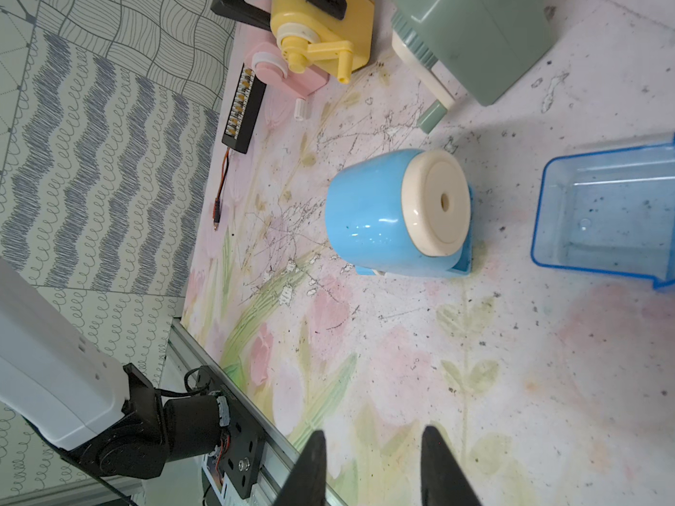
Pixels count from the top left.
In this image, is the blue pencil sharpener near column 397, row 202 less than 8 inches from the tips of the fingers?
Yes
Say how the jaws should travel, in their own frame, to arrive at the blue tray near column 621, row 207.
Right by 4.8 inches, then up by 1.6 inches, then forward by 3.5 inches
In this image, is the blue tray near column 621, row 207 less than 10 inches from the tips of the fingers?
Yes
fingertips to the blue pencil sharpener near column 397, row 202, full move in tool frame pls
Right by 0.5 inches, then up by 1.8 inches, then forward by 3.2 inches
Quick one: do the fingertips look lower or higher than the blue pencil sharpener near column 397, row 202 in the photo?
Lower
